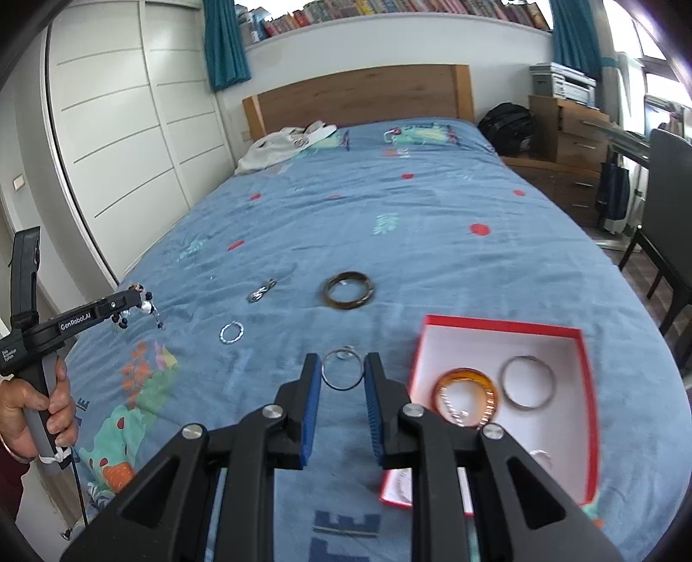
camera-nearest of pixel (556,330) and pixel (455,97)	pixel (556,330)
distance pixel (533,235) to pixel (556,330)	11.1 in
pixel (368,264) depth value	17.5 in
